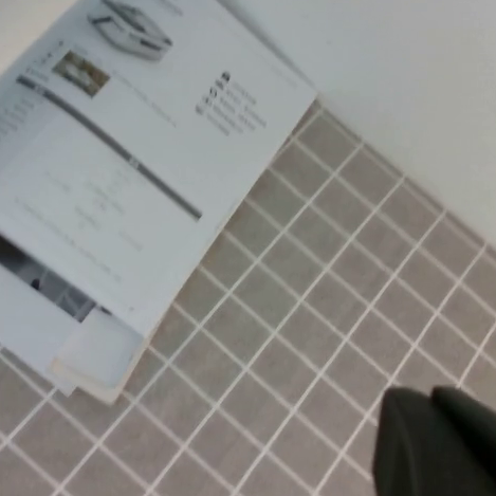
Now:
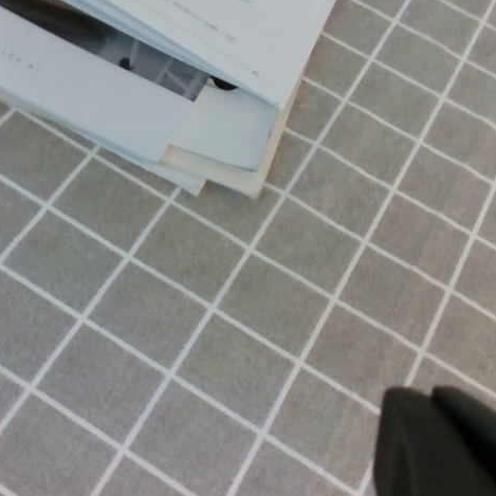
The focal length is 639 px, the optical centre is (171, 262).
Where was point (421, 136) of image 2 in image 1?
[248, 364]
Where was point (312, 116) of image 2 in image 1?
[171, 337]
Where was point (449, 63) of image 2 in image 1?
[288, 303]
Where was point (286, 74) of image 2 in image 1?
[155, 308]
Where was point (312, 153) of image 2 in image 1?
[163, 370]
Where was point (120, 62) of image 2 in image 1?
[32, 283]
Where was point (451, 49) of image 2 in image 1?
[294, 290]
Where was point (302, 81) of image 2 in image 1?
[172, 306]
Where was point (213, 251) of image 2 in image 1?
[70, 443]
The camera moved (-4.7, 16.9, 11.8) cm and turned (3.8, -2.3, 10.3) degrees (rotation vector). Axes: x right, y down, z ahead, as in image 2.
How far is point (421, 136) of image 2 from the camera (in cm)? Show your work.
Same point in image 1: (248, 364)
Lens distortion: small
Without the rotation = (248, 364) rotated by (-3.8, 2.3, -10.3) degrees = (296, 390)
Shift in y = 390 - 136 = 254 px
Pixels from centre = 390 - 262 = 128 px
Depth = (focal length * move down - pixels from centre * move ahead) / shift = (639 * 16.9 - 128 * 11.8) / 254 = (10799.1 - 1510.4) / 254 = 9288.7 / 254 = 36.6 cm
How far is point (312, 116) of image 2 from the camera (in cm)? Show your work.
Same point in image 1: (171, 337)
Lens distortion: small
Without the rotation = (171, 337) rotated by (-3.8, 2.3, -10.3) degrees = (214, 377)
Shift in y = 377 - 116 = 261 px
Pixels from centre = 377 - 262 = 115 px
Depth = (focal length * move down - pixels from centre * move ahead) / shift = (639 * 16.9 - 115 * 11.8) / 261 = (10799.1 - 1357) / 261 = 9442.1 / 261 = 36.2 cm
